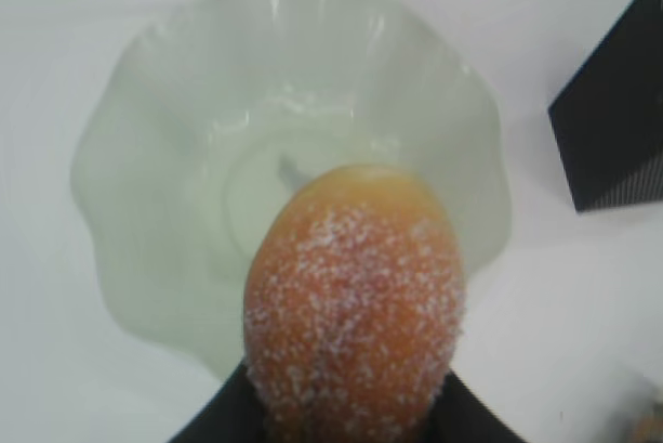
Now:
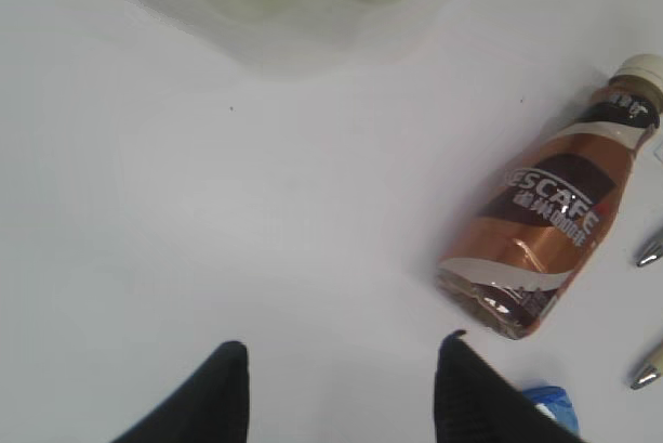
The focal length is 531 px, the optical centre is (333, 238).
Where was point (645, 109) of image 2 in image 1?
out of view
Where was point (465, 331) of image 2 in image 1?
out of view
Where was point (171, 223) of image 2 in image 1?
out of view
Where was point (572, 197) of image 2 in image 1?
out of view
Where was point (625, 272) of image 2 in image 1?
out of view
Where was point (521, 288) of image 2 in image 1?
out of view
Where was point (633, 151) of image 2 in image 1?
out of view
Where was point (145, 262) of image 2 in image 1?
out of view
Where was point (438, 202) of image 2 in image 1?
out of view
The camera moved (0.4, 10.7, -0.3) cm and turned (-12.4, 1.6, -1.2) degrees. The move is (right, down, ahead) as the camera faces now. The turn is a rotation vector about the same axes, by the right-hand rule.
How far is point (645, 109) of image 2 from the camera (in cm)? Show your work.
Match in image 1: out of view, so can't triangulate
Depth by eye ≈ 27.1 cm
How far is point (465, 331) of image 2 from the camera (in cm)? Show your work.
Match in image 1: out of view, so can't triangulate
Depth by eye ≈ 29.8 cm
